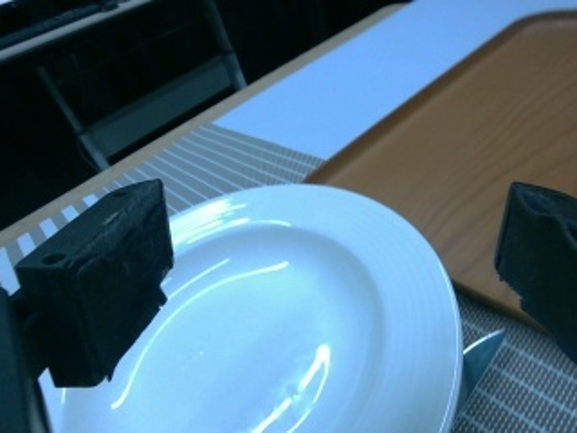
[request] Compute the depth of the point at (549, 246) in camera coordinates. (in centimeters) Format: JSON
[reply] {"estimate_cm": 7.3}
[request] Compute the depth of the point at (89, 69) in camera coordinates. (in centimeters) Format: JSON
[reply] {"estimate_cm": 173.1}
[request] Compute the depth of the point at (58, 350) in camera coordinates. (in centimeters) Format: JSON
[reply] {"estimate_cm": 7.1}
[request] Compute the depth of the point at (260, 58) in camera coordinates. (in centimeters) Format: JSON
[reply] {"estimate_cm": 201.8}
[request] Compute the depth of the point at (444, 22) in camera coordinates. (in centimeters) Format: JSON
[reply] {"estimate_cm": 52.6}
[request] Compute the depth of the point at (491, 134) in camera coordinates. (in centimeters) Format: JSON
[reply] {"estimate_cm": 28.2}
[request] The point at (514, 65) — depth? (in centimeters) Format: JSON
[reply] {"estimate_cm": 35.5}
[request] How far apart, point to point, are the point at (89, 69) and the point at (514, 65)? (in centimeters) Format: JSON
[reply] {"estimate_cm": 181.3}
